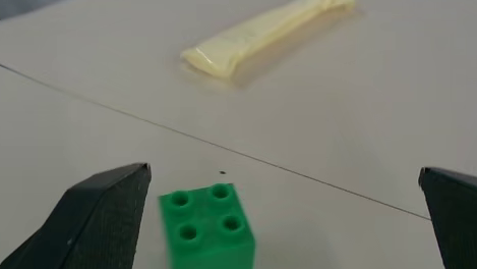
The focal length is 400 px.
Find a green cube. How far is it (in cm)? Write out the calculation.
Position in the image: (211, 239)
Edges: (169, 252), (253, 239)
Size in the image = √((253 − 169)² + (252 − 239)²) = 85 px
Physical size ≈ 3.0 cm
Depth = focal length × physical size / size in the image = 400 × 3.0 / 85 = 14.1 cm
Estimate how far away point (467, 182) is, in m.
0.081
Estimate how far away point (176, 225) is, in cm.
14.8
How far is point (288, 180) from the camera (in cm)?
21.7
